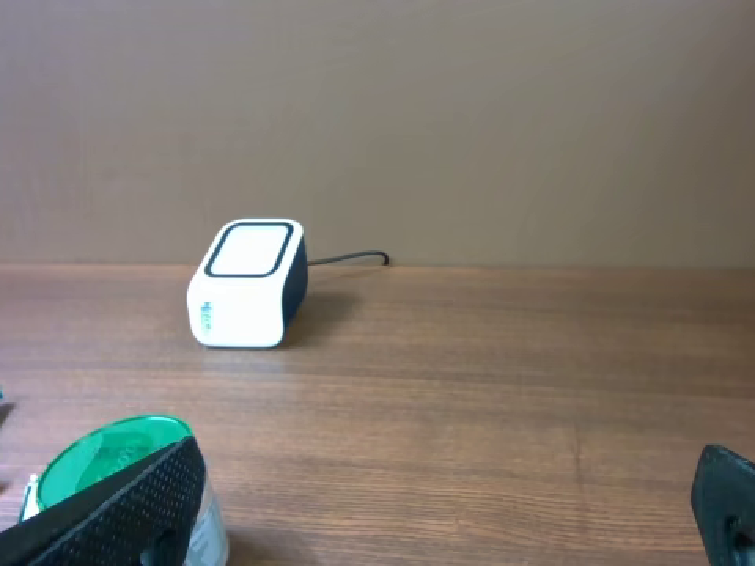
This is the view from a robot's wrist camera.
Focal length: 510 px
- lateral correction for the small white scanner: Left by 18 centimeters
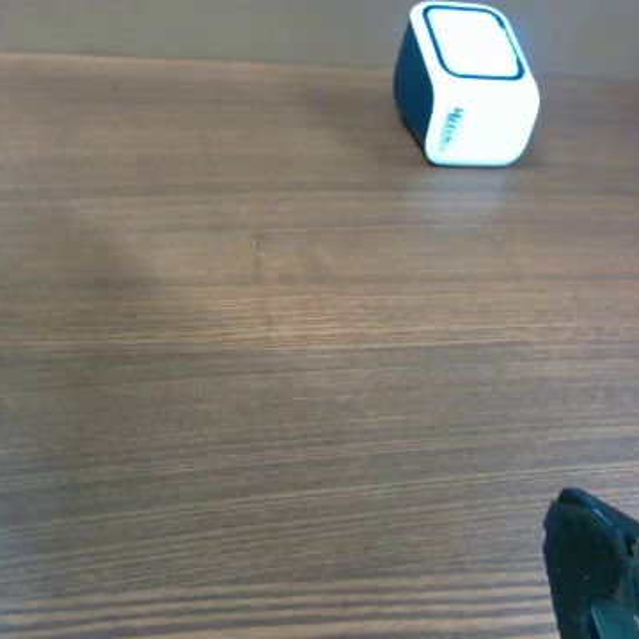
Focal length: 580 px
- lateral correction for the small white scanner: Right by 16 centimeters
